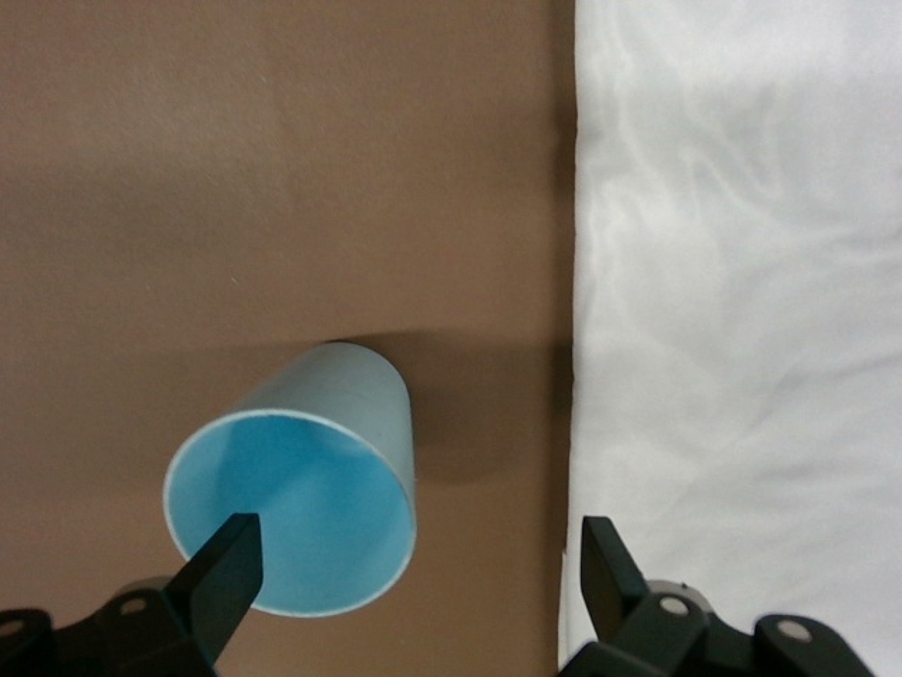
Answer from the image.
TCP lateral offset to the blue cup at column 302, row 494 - left by 5 centimeters
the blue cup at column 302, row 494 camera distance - 22 centimeters
